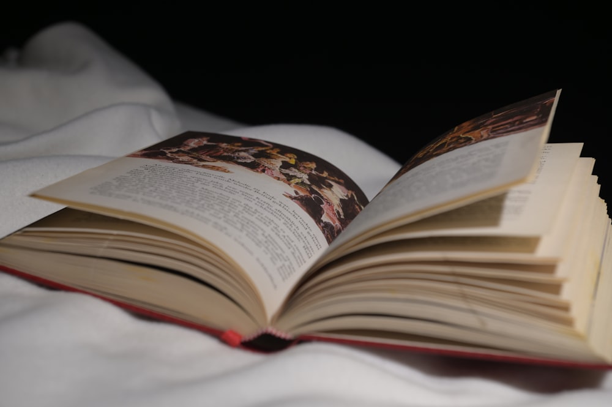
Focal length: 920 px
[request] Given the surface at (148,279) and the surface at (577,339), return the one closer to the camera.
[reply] the surface at (577,339)
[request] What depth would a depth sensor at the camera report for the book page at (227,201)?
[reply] 40.3 centimetres
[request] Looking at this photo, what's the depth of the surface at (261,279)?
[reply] 37.0 centimetres
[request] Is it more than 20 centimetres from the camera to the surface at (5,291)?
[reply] yes
